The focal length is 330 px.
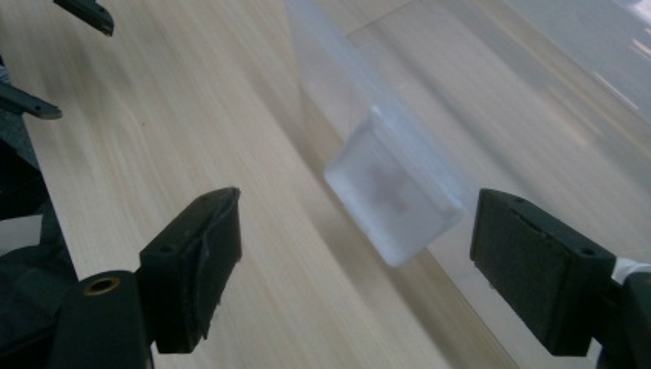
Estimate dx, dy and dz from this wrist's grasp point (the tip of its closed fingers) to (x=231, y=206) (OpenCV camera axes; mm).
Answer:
(-34, -3, -23)

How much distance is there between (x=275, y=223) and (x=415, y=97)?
0.152 m

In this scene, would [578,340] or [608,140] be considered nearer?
[578,340]

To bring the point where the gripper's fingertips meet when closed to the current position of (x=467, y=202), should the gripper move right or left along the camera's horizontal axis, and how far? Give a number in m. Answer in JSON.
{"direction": "right", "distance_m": 0.051}

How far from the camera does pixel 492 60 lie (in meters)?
0.285

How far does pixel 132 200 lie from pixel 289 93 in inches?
5.79

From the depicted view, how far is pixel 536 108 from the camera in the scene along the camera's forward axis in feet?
0.880

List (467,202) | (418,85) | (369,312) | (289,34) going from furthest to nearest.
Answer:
(289,34), (418,85), (369,312), (467,202)

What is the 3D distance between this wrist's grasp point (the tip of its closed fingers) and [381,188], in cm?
7.1

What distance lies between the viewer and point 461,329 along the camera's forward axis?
212mm

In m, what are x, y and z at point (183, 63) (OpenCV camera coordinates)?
(-0.123, -0.106, 0.290)

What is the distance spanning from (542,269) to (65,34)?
400 mm

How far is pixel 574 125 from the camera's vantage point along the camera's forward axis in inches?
10.33

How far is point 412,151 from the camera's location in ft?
0.483

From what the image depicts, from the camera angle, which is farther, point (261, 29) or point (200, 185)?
point (261, 29)

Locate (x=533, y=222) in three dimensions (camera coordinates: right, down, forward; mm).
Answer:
(49, 9, 77)

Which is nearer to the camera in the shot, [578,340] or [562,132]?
[578,340]

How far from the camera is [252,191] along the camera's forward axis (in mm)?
247

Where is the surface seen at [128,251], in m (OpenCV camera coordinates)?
(-0.138, 0.046, 0.234)

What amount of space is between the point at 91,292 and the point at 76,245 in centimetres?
22.1

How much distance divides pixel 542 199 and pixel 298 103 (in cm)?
19.9

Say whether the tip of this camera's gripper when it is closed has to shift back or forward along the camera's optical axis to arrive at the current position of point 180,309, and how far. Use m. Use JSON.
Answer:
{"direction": "back", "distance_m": 0.045}

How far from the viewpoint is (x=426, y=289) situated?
220 millimetres

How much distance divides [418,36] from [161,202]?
0.836 ft

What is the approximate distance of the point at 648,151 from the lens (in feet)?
0.834

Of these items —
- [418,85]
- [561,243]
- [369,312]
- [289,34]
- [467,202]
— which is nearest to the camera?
[561,243]

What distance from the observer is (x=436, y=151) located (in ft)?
0.475
